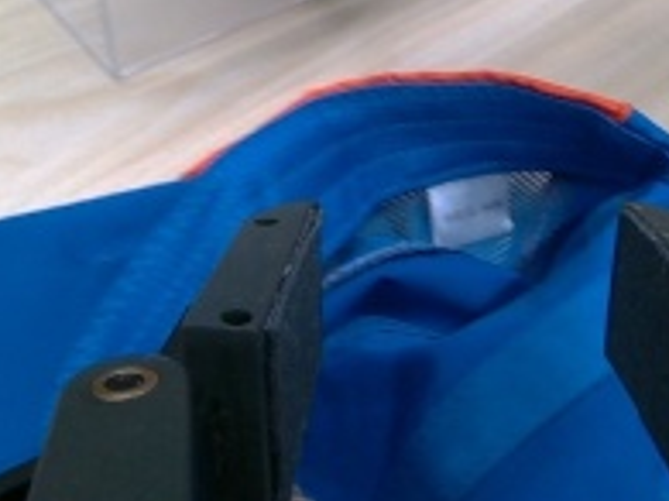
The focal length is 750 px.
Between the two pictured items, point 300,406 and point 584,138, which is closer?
point 300,406

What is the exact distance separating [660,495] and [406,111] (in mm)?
106

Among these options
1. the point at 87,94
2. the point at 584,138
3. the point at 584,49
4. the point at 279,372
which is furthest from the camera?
the point at 584,49

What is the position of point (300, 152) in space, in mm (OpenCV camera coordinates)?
(-7, -22, 171)

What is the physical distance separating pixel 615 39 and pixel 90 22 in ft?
0.601

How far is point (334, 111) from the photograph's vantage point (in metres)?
0.176

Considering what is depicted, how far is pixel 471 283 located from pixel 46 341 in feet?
0.287

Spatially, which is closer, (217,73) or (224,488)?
(224,488)

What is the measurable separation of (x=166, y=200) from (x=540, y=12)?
181 millimetres

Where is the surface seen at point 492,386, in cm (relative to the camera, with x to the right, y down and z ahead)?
(2.5, 2.1, 11.5)

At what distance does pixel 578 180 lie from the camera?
20.1 centimetres

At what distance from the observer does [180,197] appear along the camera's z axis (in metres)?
0.158

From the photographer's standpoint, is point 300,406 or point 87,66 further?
point 87,66

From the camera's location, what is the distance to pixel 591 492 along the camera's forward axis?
0.109 m

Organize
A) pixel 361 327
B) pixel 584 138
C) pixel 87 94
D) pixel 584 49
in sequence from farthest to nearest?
pixel 584 49 → pixel 87 94 → pixel 584 138 → pixel 361 327

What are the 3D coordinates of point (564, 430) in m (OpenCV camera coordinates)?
(0.036, 0.028, 0.112)

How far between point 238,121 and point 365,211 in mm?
64

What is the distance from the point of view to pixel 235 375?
0.079 m

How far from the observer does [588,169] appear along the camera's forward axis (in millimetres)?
194

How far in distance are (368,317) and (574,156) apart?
2.99 inches

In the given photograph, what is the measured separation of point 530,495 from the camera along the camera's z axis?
0.357 ft

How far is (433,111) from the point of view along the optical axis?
0.183 metres

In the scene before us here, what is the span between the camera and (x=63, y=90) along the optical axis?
22.8 centimetres
